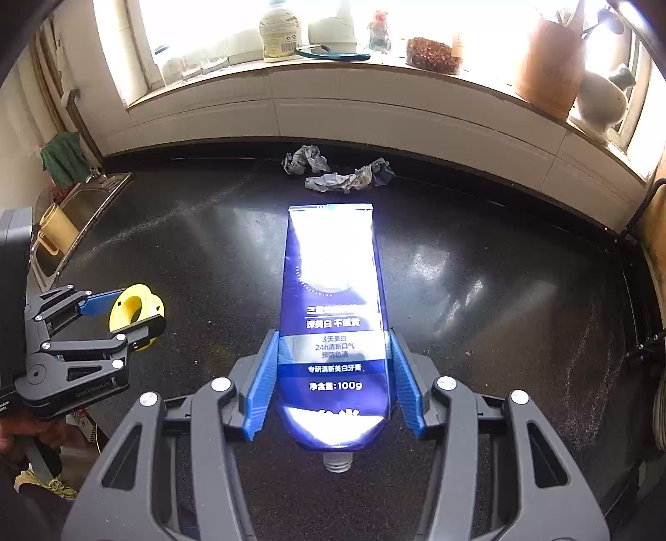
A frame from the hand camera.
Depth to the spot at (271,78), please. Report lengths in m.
0.299 m
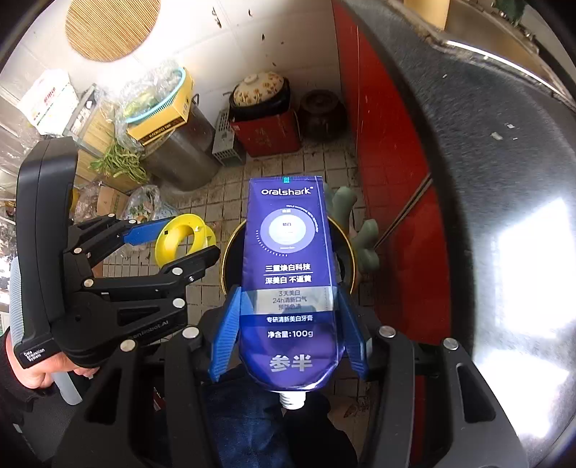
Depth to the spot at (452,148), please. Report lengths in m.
0.102 m
